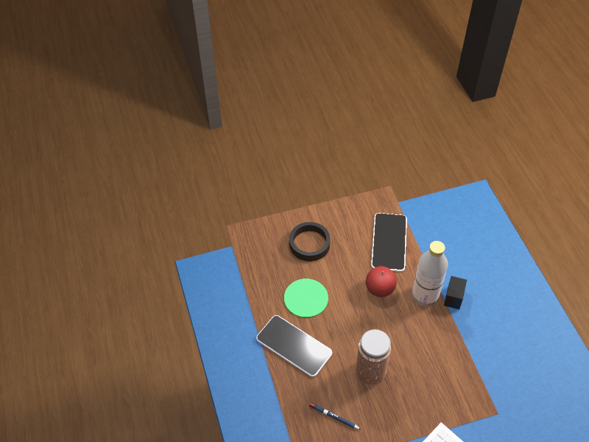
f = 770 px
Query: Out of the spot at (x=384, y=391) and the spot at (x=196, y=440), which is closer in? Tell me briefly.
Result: The spot at (x=384, y=391) sits closer.
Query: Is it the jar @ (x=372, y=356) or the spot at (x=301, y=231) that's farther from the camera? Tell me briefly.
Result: the spot at (x=301, y=231)
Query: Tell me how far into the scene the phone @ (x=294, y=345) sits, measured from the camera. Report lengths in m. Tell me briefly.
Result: I'd estimate 1.64 meters.
